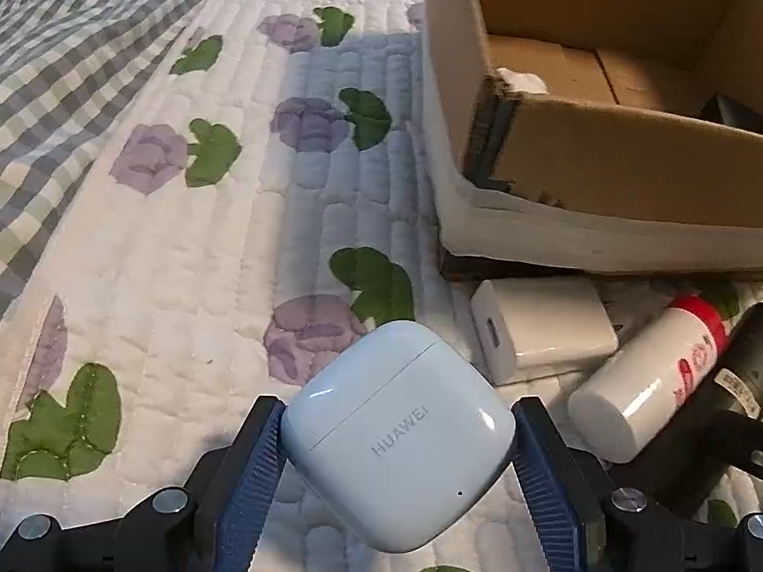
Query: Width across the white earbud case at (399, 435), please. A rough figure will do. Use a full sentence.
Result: To fit around the white earbud case at (399, 435), the fingers should spread 44 mm.
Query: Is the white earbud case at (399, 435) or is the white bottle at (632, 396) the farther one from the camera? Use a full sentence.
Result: Ranking the white earbud case at (399, 435) and the white bottle at (632, 396) by depth, the farther comes out as the white bottle.
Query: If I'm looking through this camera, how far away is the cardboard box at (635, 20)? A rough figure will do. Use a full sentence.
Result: In this image, the depth of the cardboard box at (635, 20) is roughly 257 mm.
